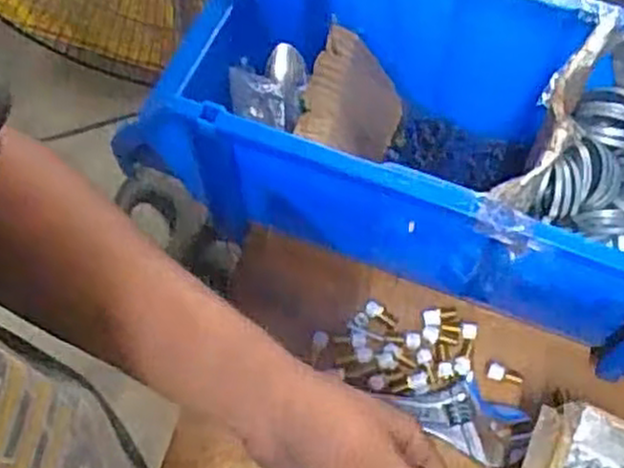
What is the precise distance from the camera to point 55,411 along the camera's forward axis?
1.030ft

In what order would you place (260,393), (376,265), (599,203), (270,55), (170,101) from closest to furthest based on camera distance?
(260,393) → (170,101) → (599,203) → (376,265) → (270,55)

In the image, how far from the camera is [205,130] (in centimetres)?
48.9

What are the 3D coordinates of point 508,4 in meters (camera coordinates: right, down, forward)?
(0.145, -0.169, 0.545)

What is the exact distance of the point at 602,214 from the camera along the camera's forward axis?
1.830ft

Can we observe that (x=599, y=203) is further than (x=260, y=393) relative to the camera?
Yes

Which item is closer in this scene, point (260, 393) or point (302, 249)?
point (260, 393)

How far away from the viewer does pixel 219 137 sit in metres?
0.49

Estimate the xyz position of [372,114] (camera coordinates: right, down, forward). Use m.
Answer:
(0.051, -0.100, 0.627)

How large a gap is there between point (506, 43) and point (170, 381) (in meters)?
0.36

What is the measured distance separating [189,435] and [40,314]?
17.8cm

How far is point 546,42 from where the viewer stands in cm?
56.2

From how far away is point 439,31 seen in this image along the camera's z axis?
59.6cm

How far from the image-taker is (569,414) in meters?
0.49

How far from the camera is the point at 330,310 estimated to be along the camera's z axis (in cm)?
63.8

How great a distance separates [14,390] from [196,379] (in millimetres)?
143

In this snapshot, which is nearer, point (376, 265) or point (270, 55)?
point (376, 265)

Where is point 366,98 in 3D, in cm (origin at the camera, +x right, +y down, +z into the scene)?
(4.6, -11.2, 62.1)

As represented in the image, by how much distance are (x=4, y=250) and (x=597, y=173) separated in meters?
0.40

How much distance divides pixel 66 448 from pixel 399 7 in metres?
0.41

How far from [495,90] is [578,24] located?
0.10 meters

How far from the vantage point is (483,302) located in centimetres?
60.0

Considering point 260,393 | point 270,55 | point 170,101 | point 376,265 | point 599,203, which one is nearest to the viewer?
point 260,393
